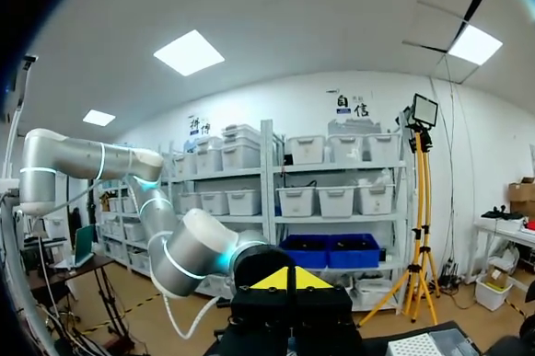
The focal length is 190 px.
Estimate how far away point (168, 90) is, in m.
2.005
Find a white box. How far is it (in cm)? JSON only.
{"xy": [243, 201], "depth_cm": 170.4}
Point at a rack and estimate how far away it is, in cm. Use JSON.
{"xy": [272, 172], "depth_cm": 160.3}
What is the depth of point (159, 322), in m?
1.222
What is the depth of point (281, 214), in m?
1.620
